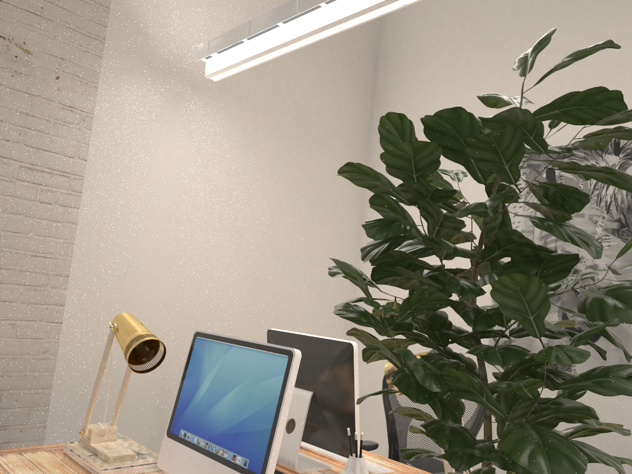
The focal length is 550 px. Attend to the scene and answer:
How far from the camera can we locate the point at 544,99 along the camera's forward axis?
10.2ft

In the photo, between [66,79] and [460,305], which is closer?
[460,305]

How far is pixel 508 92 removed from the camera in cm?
327

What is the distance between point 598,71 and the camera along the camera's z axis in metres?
2.90

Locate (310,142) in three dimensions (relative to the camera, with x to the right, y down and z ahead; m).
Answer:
(-0.03, -0.68, 3.61)

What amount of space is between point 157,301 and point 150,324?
4.8 inches

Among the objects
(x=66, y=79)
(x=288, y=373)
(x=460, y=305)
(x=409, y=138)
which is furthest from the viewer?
(x=66, y=79)

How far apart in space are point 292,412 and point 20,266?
1.36 meters

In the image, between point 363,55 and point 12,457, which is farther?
point 363,55

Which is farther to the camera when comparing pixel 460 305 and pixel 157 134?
pixel 157 134

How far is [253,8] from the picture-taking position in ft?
10.8

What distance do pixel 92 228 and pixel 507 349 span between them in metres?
2.33

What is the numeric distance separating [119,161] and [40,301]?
0.76m

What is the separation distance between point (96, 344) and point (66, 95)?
1.18m

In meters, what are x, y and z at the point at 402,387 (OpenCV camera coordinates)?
(0.11, 0.17, 0.67)

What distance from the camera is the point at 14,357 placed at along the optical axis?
2378 mm

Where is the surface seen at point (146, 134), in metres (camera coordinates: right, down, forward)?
(-0.87, -0.57, 2.81)

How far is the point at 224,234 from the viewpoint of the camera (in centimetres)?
314

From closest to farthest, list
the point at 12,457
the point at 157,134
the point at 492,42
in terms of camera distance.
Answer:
the point at 12,457, the point at 157,134, the point at 492,42

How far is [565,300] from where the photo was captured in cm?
280

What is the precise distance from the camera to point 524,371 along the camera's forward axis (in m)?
0.78

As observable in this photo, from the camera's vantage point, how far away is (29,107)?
2.43m

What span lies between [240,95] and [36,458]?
2.18 m
